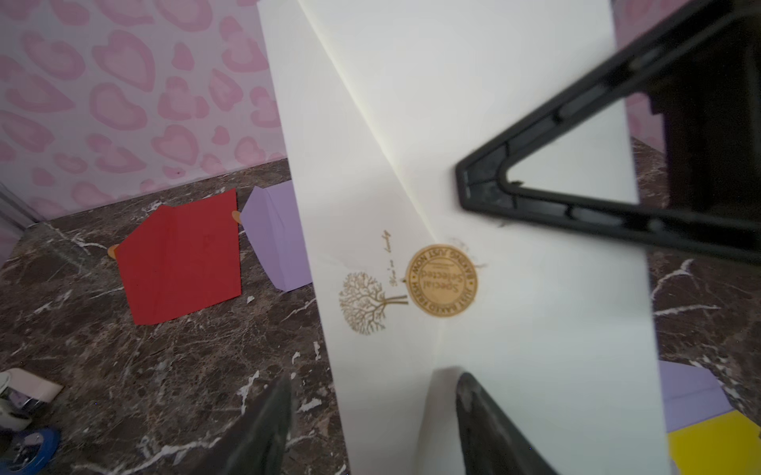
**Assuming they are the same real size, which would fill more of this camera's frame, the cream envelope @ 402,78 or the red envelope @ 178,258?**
the cream envelope

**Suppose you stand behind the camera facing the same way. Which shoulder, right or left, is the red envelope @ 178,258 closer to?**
left

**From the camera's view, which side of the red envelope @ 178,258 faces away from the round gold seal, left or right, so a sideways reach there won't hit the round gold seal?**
left

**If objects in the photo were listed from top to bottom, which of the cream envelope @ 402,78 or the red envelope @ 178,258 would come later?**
the red envelope

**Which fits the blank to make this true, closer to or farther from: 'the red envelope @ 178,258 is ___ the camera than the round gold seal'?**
farther from

